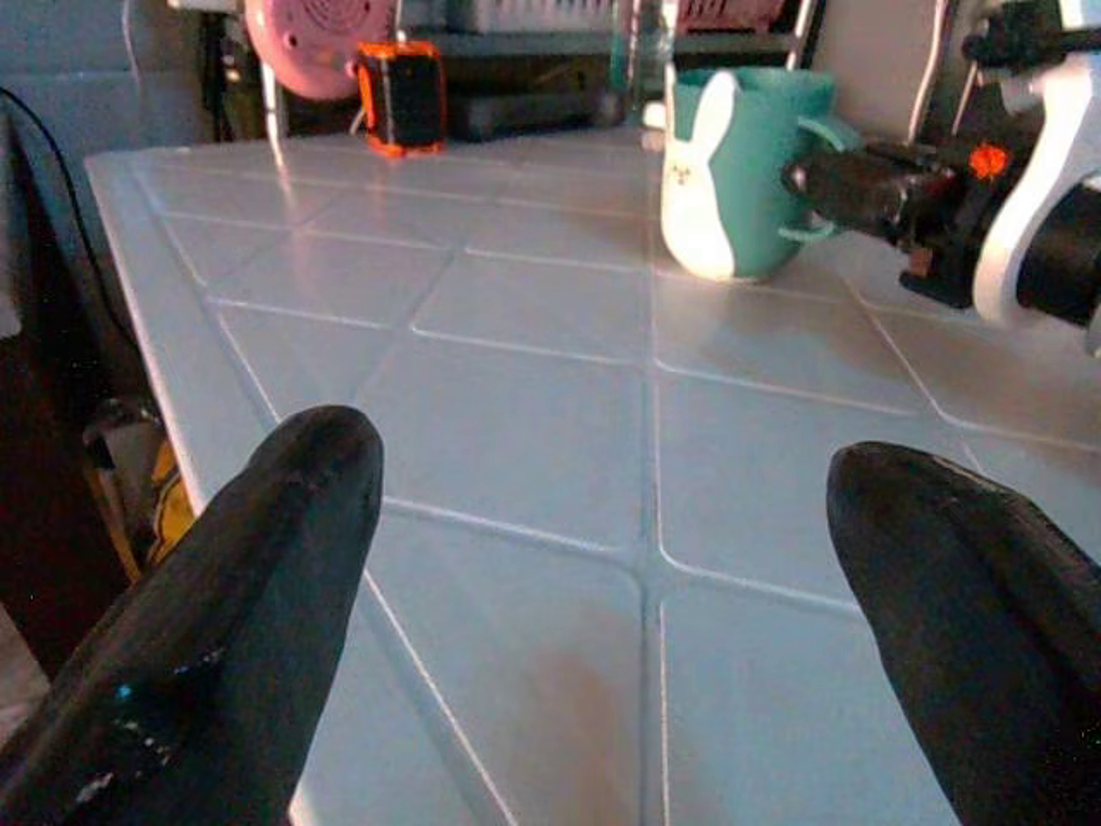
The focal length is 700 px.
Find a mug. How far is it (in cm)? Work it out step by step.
Position in the image: (740, 164)
Edges: (759, 67), (759, 277)
Size in the image = 277 - 67 = 210 px
Actual size ≈ 10.3 cm
Distance = focal length · actual size / size in the image = 700 · 10.3 / 210 = 34.3 cm
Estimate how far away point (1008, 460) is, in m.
0.231
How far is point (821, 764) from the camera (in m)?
0.137
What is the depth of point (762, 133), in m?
0.308
